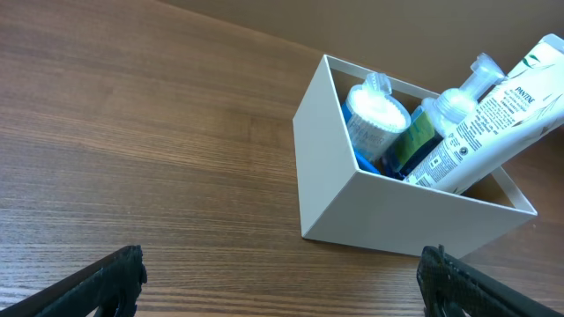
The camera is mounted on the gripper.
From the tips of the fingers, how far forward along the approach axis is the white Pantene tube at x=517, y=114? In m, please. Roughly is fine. Roughly 0.16 meters ahead of the tips.
